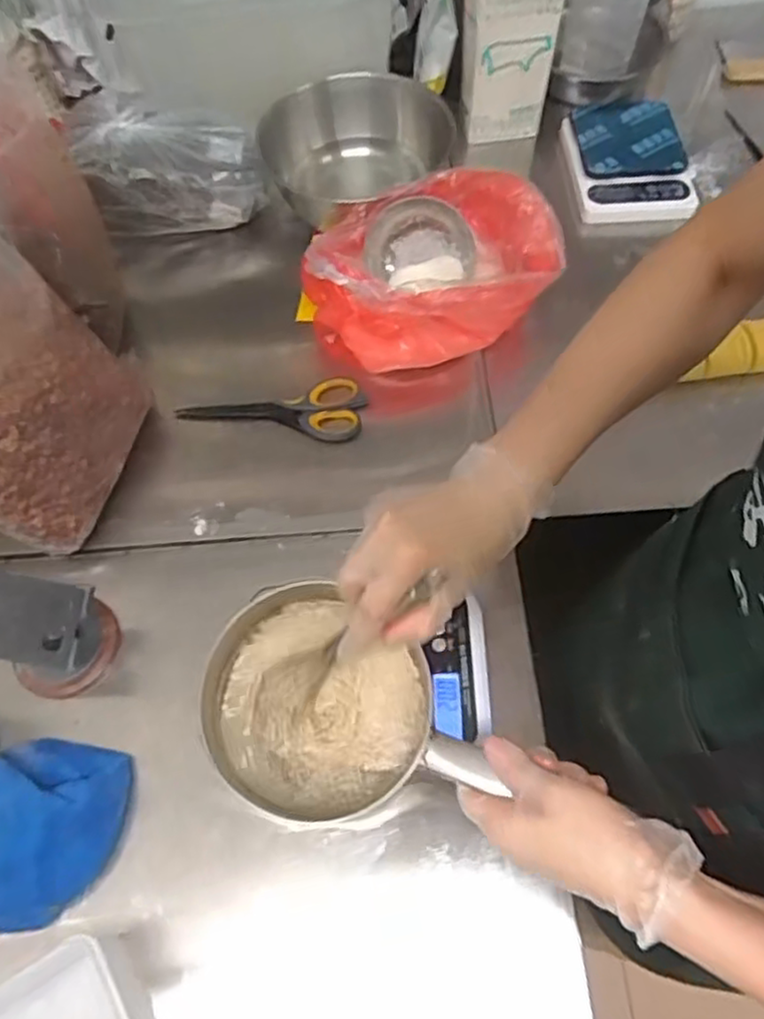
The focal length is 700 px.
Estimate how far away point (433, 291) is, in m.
0.680
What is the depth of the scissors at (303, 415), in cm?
73.9
